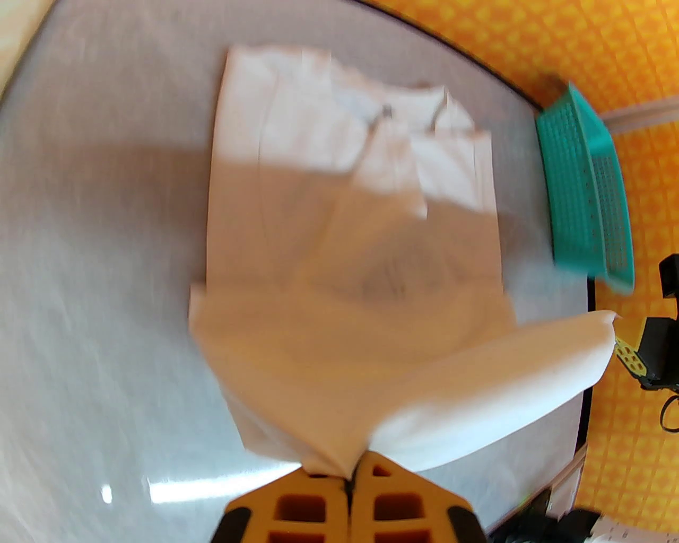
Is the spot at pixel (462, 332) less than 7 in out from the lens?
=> nope
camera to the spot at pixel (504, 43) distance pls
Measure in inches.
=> 15.9 in
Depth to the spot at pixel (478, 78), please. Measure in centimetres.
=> 43.4 cm
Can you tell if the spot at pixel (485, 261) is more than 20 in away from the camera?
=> nope
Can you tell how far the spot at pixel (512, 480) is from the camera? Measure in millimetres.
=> 419 mm
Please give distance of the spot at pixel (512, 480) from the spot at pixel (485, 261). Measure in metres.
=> 0.335 m
